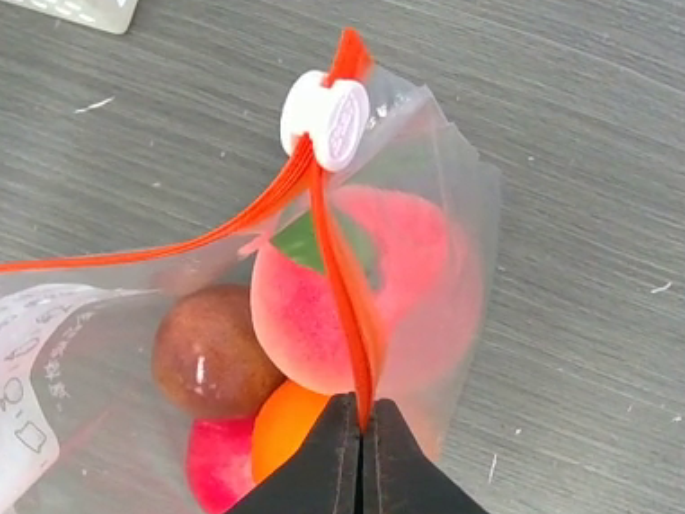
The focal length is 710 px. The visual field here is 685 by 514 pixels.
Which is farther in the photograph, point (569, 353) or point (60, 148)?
point (60, 148)

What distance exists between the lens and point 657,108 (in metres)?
0.40

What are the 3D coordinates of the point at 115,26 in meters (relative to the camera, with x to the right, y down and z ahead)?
(-0.130, -0.131, 0.424)

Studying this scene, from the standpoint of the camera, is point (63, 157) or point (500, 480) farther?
point (63, 157)

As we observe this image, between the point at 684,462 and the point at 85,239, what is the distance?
1.190ft

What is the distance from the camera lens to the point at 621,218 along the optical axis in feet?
1.28

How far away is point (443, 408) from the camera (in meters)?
0.38

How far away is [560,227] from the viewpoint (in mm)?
393

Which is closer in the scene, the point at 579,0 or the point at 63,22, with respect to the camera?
the point at 579,0

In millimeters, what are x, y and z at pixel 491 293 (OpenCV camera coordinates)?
(84, 21, 392)

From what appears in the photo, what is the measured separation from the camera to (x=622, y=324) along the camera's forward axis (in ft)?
1.25

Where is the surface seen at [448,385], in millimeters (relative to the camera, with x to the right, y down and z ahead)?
(58, 71, 381)

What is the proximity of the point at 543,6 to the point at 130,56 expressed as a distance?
0.24 metres

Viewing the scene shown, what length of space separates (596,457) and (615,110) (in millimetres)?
194

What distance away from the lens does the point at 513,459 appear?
0.38m

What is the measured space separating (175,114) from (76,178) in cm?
7.0

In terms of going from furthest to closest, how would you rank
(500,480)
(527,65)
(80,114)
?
(80,114) > (527,65) > (500,480)

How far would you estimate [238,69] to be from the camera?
42.5 cm

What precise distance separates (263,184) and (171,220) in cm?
5.7

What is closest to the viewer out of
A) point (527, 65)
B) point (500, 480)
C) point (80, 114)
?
point (500, 480)

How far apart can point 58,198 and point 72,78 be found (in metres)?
0.07

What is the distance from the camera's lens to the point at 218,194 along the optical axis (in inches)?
16.40

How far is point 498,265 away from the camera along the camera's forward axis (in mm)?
394
